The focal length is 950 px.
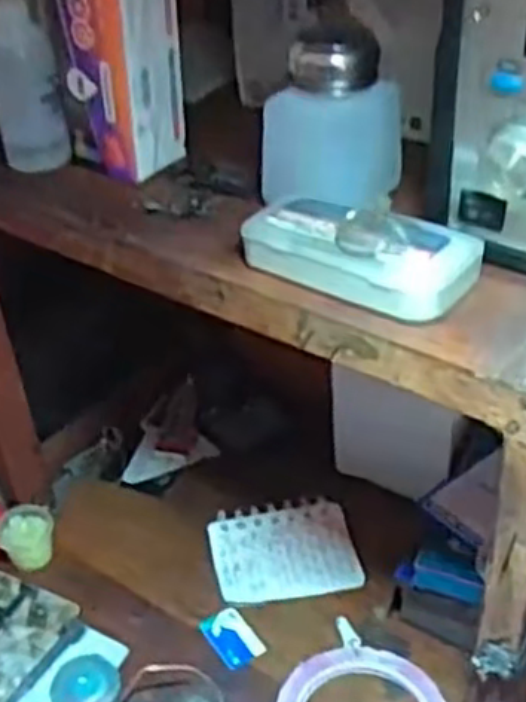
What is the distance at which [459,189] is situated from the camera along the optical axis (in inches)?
16.17

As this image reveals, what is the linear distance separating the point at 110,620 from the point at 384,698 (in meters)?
0.192

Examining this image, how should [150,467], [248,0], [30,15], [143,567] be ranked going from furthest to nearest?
[150,467]
[143,567]
[248,0]
[30,15]

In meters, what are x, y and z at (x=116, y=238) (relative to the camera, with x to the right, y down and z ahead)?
(-0.073, -0.055, 0.472)

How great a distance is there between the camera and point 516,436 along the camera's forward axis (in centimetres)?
36.9

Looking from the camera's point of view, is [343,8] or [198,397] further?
[198,397]

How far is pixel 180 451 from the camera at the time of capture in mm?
764

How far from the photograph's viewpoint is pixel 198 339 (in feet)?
2.761

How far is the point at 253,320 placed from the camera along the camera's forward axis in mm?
423

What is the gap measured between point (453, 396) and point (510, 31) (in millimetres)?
137

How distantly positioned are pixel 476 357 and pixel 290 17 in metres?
0.249

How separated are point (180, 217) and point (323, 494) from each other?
12.64 inches

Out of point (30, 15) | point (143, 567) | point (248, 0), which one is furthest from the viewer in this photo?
point (143, 567)

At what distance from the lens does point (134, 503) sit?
73.1cm

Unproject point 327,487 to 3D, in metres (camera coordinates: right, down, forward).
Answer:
(0.050, 0.105, 0.730)

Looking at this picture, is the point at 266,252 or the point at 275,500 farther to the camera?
the point at 275,500

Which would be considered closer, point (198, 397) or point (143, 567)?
point (143, 567)

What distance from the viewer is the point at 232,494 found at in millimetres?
732

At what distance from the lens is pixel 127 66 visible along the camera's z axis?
46.7 cm

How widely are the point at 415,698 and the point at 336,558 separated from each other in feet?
0.398

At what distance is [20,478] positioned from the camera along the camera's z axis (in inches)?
27.00

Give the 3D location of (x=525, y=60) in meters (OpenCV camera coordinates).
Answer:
(0.097, -0.107, 0.366)

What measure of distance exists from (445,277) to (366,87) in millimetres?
105
